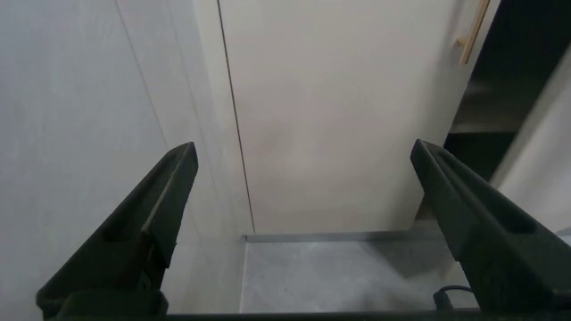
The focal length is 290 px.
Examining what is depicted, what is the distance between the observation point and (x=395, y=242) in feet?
2.628

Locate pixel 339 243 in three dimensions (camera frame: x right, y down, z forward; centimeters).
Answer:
(14.7, 21.7, 79.5)

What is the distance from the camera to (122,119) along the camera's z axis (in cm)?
20.9

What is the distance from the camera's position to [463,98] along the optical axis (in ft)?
1.611

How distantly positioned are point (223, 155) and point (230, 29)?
22.7 centimetres

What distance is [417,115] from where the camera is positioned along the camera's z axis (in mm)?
510

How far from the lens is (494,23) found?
41.4cm

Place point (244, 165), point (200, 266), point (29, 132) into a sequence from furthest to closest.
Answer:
point (244, 165), point (200, 266), point (29, 132)

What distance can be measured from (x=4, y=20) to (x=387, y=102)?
0.473m

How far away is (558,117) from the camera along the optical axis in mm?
514

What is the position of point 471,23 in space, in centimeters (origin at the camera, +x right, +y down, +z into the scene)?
(26.7, -20.2, 41.3)

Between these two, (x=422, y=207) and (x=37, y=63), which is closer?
(x=37, y=63)

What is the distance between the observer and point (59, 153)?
0.496 ft

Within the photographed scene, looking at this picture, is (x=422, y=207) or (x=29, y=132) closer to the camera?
(x=29, y=132)

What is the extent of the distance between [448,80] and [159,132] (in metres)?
0.442

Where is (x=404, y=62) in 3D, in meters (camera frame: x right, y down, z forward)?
(0.184, -0.157, 0.446)

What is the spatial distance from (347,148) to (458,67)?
0.726 feet

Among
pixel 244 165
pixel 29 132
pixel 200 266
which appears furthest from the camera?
pixel 244 165

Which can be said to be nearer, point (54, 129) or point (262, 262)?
point (54, 129)

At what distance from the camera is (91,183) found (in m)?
0.175

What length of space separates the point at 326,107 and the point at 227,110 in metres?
0.169

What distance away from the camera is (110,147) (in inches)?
7.66

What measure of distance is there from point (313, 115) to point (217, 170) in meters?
0.192
